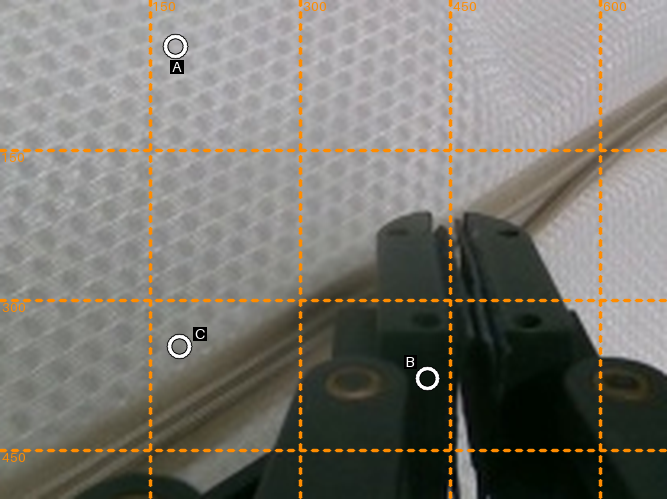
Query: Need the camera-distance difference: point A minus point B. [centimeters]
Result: 5.0
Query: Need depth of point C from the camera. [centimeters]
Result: 10.0
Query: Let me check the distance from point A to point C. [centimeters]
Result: 5.9
